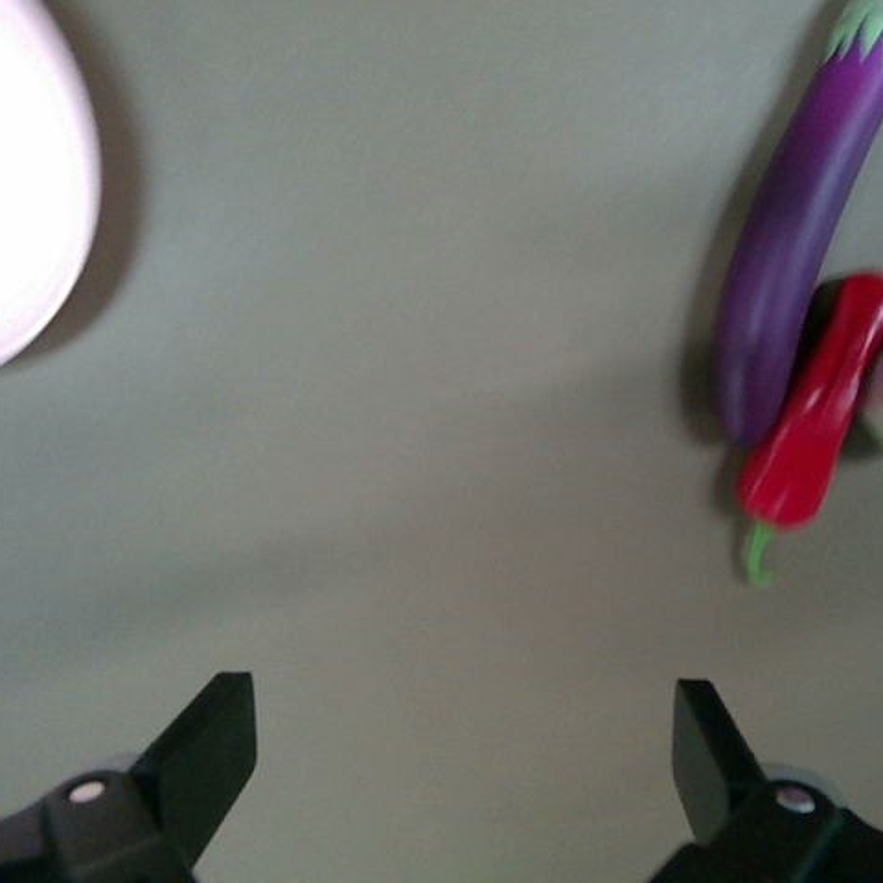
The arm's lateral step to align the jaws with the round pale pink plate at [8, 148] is 20.3 centimeters to the left.
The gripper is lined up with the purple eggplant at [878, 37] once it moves 16.6 centimeters to the right and 22.4 centimeters up.
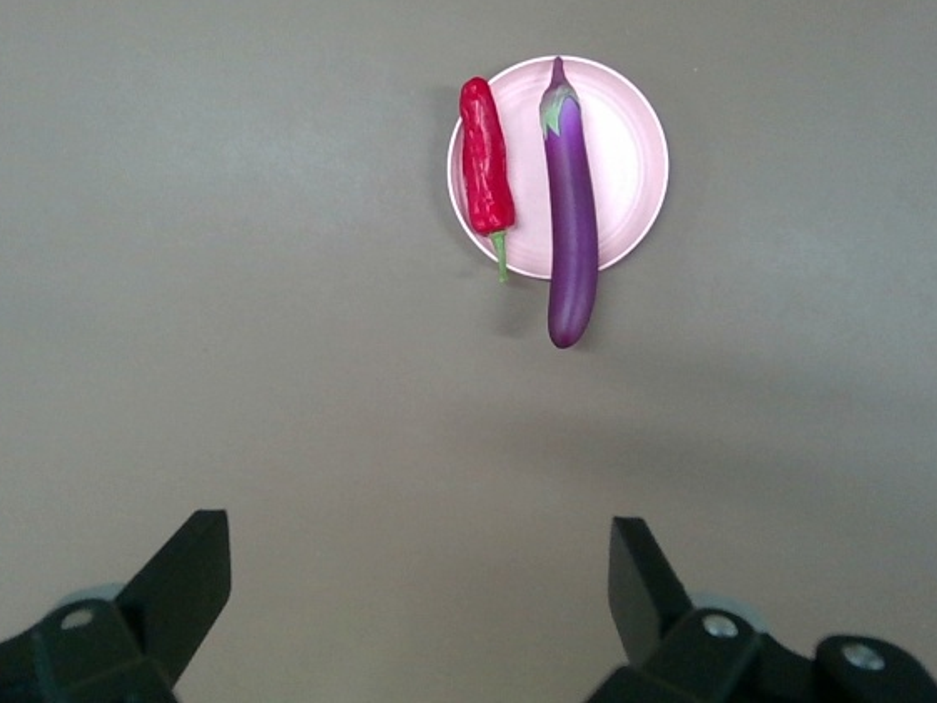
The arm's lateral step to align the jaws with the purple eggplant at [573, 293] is 10.5 centimeters to the right.
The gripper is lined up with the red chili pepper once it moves 3.6 centimeters to the right and 11.4 centimeters up.
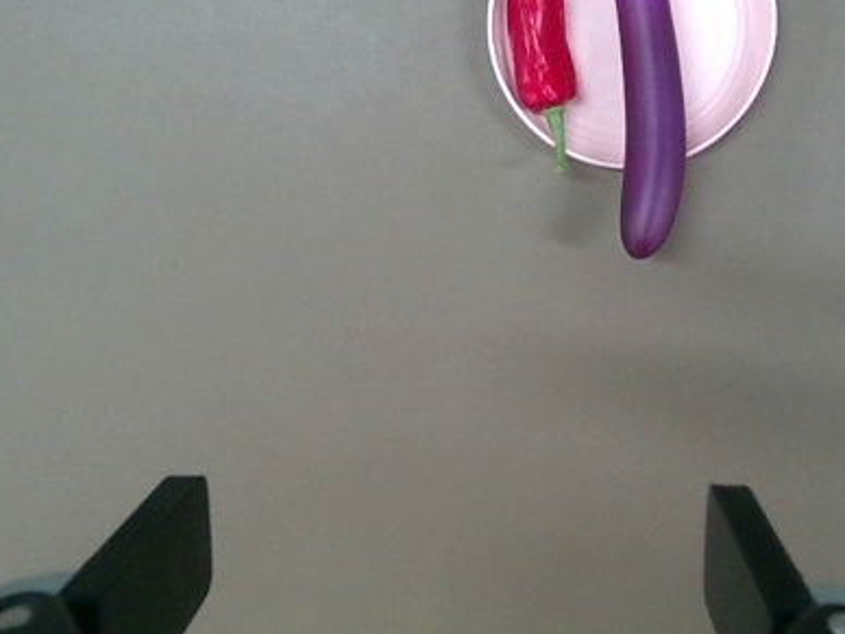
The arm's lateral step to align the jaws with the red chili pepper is 3.2 centimeters to the right.
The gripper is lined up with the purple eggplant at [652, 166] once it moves 10.1 centimeters to the right and 5.9 centimeters up.
